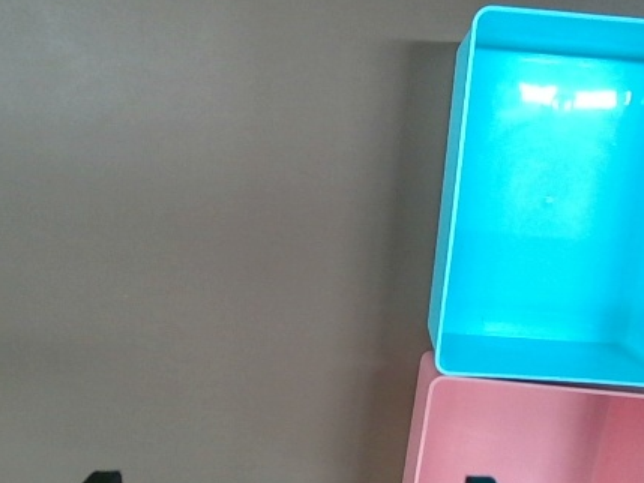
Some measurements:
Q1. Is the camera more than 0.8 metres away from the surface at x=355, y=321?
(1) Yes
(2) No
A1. (2)

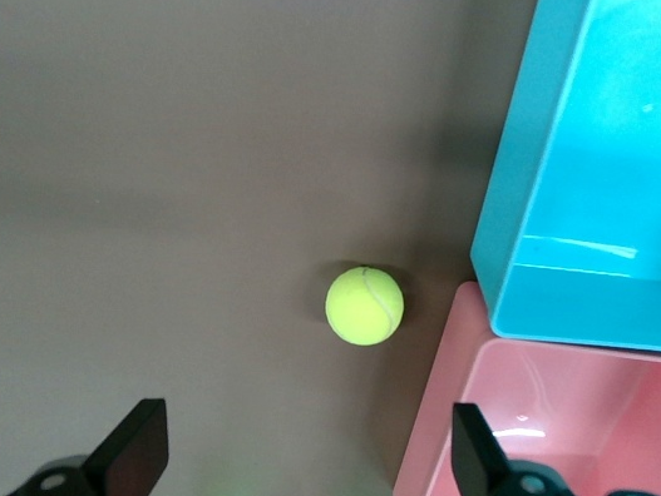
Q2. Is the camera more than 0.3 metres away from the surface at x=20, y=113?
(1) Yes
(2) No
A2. (1)

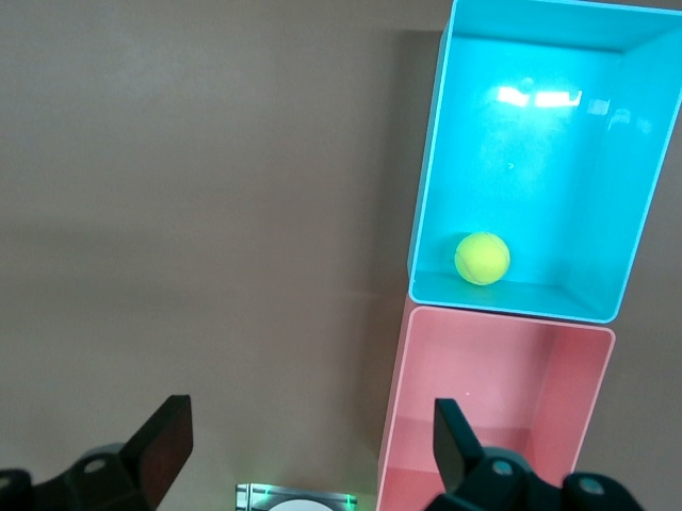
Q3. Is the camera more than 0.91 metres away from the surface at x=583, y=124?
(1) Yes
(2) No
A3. (2)

